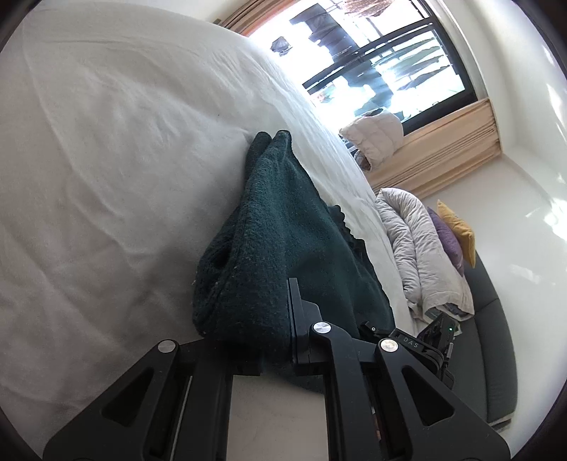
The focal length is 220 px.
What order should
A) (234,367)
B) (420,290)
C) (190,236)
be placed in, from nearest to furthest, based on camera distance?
(234,367)
(190,236)
(420,290)

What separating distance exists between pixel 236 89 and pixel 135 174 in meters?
0.25

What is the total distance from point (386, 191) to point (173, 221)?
4.866 ft

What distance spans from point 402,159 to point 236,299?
8.118 feet

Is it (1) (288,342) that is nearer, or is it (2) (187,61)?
(1) (288,342)

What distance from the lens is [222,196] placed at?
0.18m

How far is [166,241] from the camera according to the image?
11.9cm

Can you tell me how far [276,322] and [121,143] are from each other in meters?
0.14

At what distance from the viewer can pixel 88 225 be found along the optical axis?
79 millimetres

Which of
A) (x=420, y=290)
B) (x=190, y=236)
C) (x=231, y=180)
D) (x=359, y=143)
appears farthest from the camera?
(x=359, y=143)

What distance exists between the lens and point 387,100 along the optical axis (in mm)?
2250

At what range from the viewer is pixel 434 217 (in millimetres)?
1132

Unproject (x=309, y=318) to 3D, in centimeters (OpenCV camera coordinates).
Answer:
(1.3, 3.8, 9.1)

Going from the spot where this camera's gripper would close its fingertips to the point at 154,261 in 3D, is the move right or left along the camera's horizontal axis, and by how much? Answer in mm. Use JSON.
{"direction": "left", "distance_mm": 68}

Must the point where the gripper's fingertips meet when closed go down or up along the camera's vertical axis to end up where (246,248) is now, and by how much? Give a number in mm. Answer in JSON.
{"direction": "up", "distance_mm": 27}

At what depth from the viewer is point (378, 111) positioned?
172.2cm

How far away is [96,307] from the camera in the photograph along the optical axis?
0.232ft

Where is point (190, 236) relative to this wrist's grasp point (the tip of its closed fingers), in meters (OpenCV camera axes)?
(-0.057, -0.031, 0.004)

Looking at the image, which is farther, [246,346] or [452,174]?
[452,174]

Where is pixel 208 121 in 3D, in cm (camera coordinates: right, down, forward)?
(-7.2, -11.2, 19.8)

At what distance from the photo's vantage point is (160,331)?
94 mm

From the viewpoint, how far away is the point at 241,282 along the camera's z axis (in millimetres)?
88

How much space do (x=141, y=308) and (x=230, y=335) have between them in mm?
54

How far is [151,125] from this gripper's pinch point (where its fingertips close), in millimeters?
149

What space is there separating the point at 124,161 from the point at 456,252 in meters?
1.37

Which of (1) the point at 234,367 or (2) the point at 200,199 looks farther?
(2) the point at 200,199

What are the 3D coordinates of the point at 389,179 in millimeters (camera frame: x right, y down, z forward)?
(1205, -565, 2135)
